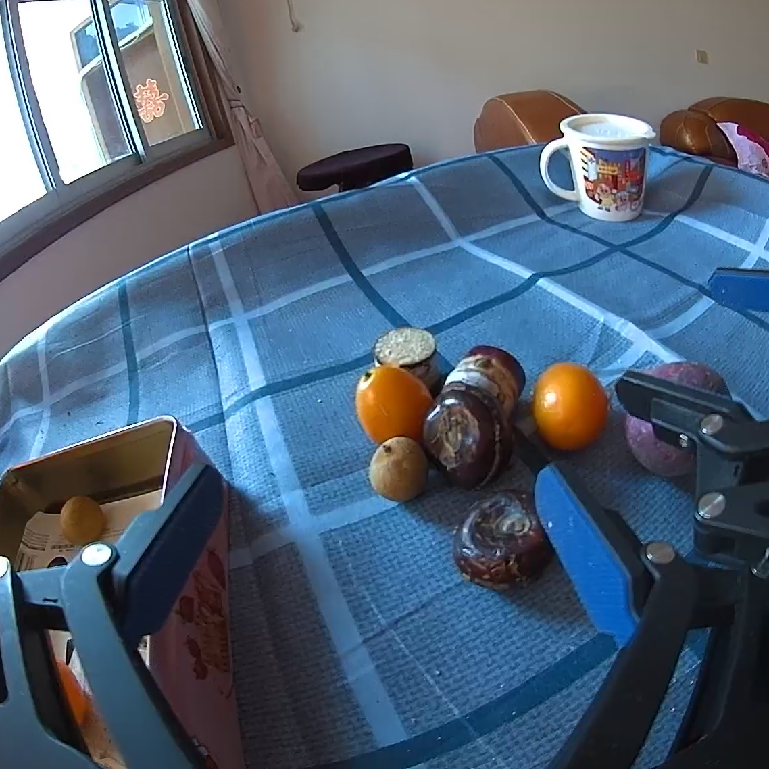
Any idea how far the small cork-topped jar seen at (404, 354) is from the dark brown fruit seen at (503, 538)?
Answer:
11 cm
Before the grasp: does the small brown fruit seen at (397, 467) fit within a 1 cm grip aperture?
Answer:
No
Which is the closer of the two, the small cork-topped jar seen at (404, 354) or the small brown fruit seen at (397, 467)?
Answer:
The small brown fruit
What's the camera depth reading for the dark brown fruit seen at (503, 538)?
Answer:
12 cm
Guess how far the pink tin box seen at (119, 463) is from the lens.
Answer:
18 cm
How far is the small brown fruit seen at (397, 467) from the pink tin box seen at (119, 463)?
Answer:
15 cm
